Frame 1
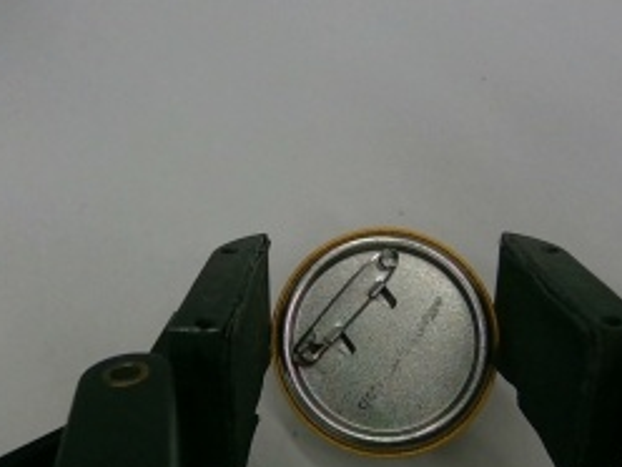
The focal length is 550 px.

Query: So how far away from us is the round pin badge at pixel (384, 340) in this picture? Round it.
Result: About 9 centimetres
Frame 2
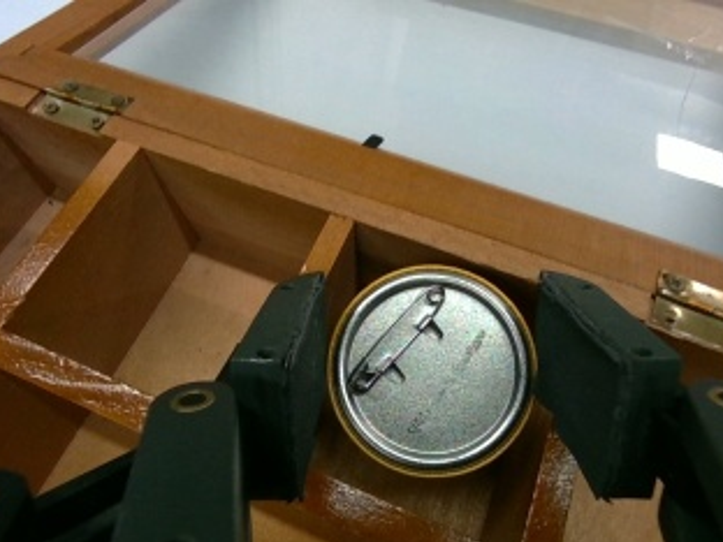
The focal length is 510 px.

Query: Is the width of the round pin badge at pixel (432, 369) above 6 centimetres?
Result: No
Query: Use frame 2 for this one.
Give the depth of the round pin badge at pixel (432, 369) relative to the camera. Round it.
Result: About 9 centimetres
